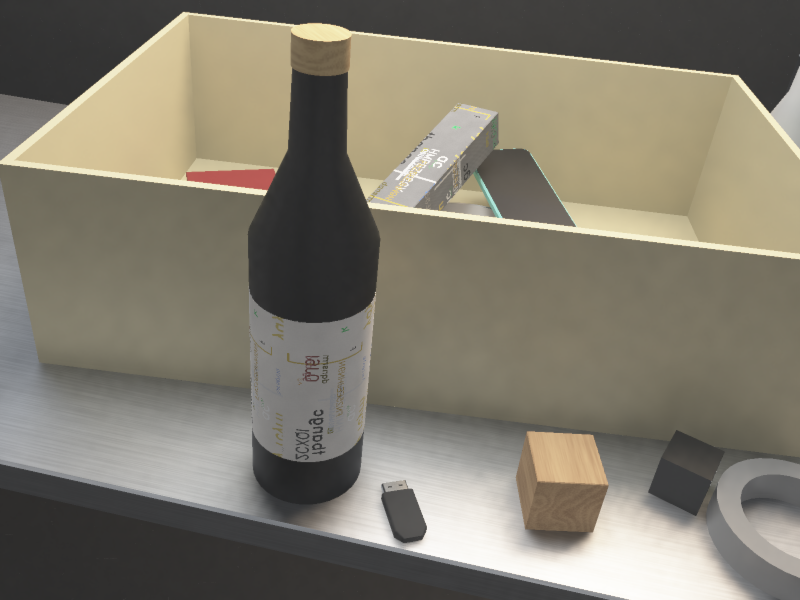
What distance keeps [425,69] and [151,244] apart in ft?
1.40

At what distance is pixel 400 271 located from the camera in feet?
1.81

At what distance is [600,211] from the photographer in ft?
3.05

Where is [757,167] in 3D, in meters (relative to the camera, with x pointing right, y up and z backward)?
(0.337, 0.125, -0.752)

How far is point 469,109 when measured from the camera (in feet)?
2.68

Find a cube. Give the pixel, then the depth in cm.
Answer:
[685, 472], 54.4 cm

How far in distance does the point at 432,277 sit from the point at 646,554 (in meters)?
0.23

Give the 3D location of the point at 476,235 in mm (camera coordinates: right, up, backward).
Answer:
(51, 43, -532)

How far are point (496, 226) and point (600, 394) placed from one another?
16.3cm

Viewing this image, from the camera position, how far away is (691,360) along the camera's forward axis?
0.57 metres

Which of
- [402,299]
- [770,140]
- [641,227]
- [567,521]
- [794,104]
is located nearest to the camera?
[567,521]

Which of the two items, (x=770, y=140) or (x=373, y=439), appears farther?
(x=770, y=140)

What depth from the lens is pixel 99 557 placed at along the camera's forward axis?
1401mm

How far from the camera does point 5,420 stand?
573mm

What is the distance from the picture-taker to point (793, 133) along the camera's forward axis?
2.587 feet

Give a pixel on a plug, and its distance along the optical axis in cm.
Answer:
(403, 512), 52.5 cm

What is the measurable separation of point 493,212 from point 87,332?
40.1 cm

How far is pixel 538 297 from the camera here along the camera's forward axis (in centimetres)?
55.4

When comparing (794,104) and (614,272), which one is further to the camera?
(794,104)
